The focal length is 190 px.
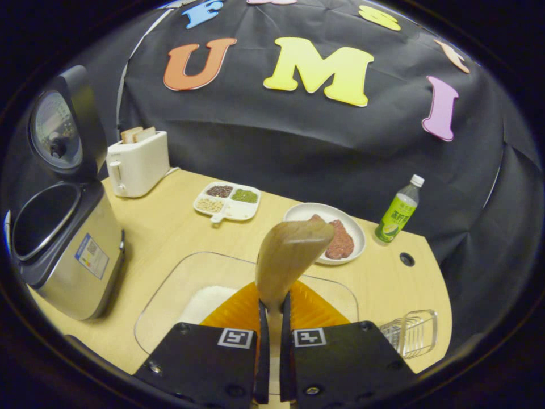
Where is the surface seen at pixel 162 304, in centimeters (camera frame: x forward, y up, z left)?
(19.9, -17.0, 16.5)

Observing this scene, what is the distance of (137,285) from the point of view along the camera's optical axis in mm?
210

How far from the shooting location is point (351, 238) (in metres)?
0.394

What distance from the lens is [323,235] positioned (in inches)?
2.96

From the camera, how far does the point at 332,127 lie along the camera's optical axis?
0.514 m

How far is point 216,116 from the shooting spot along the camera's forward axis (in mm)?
547

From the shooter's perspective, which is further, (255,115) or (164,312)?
(255,115)

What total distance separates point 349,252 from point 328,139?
0.397m

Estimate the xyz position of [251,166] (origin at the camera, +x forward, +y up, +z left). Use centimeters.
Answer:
(63.6, 15.4, 7.3)

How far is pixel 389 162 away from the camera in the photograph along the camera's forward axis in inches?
20.43

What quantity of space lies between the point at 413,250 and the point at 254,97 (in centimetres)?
71.6

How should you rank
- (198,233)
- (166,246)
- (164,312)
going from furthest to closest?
(198,233)
(166,246)
(164,312)

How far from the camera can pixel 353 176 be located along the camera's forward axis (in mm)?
580

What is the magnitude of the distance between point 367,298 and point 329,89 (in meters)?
0.634

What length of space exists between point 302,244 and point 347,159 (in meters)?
0.568

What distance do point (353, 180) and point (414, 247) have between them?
12.98 inches

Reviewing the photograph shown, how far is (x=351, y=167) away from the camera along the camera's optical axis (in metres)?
0.566

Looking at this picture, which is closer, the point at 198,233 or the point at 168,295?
the point at 168,295

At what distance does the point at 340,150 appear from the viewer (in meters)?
0.544

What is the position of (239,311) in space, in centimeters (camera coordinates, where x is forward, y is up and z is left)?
(8.5, -6.8, 1.8)

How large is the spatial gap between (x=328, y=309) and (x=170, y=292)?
25.3cm

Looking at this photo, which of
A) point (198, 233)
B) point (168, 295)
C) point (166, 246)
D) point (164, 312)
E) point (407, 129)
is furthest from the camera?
point (407, 129)
